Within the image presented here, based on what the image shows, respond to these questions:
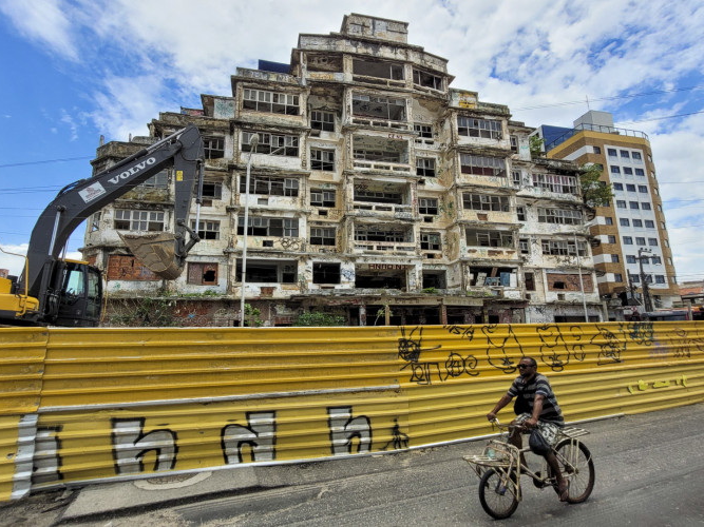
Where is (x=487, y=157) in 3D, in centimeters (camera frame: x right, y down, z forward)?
(1059, -836, 3083)

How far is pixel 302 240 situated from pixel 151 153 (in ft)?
46.6

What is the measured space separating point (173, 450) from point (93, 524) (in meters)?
1.13

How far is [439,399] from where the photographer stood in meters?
6.64

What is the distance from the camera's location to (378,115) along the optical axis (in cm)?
3024

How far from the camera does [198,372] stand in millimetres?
5374

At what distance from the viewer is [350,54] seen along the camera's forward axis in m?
28.1

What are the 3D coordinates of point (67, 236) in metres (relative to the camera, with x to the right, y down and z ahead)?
(-7.77, -0.74, 10.29)

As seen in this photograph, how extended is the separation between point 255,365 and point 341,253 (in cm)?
2019

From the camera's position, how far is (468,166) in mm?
30181

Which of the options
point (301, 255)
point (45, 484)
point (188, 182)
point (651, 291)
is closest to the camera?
point (45, 484)

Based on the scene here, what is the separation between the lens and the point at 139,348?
17.1 ft

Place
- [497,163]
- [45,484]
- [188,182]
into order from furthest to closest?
[497,163] > [188,182] > [45,484]

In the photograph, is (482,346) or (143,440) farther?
(482,346)

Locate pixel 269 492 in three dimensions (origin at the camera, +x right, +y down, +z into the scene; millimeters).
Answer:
(-1054, 2920, 4895)

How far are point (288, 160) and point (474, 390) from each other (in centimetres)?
2219

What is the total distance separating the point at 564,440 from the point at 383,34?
31.3 metres

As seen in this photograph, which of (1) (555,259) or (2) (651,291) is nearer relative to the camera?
(1) (555,259)

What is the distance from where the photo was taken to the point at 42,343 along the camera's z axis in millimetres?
4815

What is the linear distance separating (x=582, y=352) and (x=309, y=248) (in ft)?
63.5

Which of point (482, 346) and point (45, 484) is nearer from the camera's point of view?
point (45, 484)

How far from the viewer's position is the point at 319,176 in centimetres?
2765

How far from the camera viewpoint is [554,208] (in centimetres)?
3431
